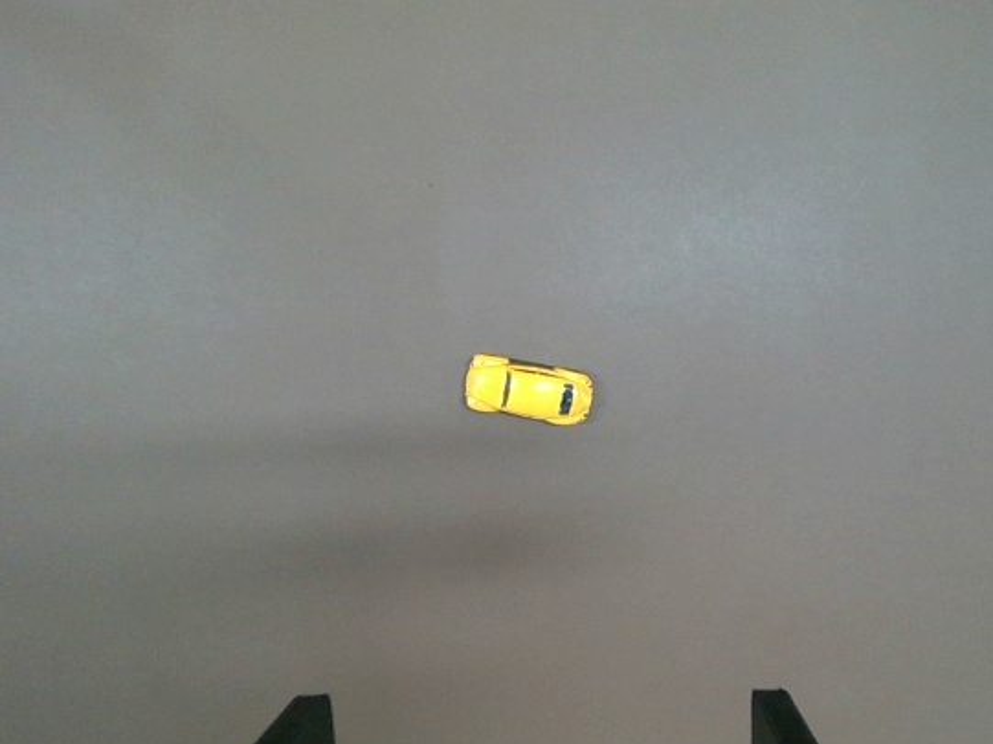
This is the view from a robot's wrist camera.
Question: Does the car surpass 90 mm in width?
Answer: no

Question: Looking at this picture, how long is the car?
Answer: 106 mm

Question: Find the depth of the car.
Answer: 572 mm

